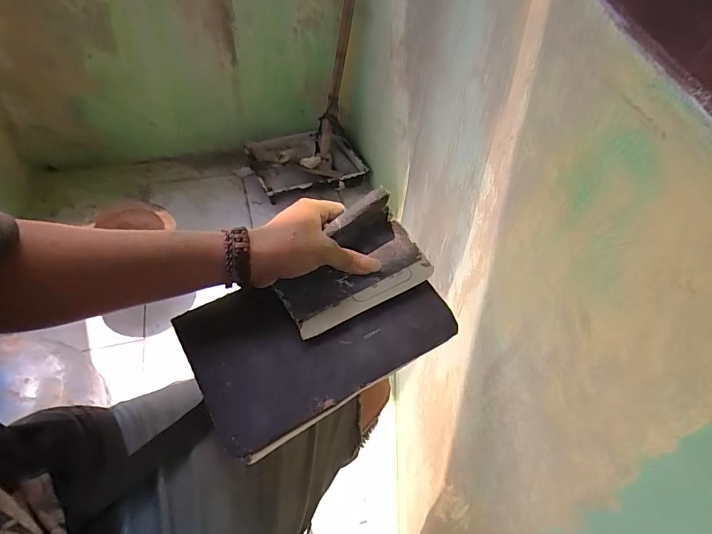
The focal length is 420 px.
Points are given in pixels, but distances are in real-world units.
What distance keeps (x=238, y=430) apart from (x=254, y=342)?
0.072 meters

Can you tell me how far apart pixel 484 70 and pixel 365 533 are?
2.700ft

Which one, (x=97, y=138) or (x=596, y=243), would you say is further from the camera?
(x=97, y=138)

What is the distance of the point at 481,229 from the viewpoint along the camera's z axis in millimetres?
520

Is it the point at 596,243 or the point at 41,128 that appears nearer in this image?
the point at 596,243

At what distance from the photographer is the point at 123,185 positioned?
4.706 ft

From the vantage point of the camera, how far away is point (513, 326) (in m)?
0.399

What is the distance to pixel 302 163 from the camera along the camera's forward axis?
1.428 meters

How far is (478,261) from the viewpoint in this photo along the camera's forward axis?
52.1 centimetres

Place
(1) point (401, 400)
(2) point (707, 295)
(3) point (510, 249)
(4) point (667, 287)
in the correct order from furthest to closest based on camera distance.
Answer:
(1) point (401, 400), (3) point (510, 249), (4) point (667, 287), (2) point (707, 295)

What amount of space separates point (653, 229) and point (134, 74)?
1492 mm

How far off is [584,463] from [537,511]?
3.19 inches

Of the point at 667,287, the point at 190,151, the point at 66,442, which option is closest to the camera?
the point at 667,287

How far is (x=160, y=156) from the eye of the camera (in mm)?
1476

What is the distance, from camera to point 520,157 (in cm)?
42.6

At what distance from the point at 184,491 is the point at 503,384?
0.285 metres

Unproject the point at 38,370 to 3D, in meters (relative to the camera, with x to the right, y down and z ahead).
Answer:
(-0.435, 0.142, 0.579)

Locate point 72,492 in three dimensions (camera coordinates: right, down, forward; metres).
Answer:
(-0.192, 0.153, 0.286)

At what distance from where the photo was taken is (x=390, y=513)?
82.2 centimetres

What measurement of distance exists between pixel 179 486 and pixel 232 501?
42mm

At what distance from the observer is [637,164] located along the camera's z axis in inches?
9.96

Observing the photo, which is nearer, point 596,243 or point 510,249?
point 596,243

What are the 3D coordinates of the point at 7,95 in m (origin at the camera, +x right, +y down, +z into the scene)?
(-0.975, -0.481, 1.182)
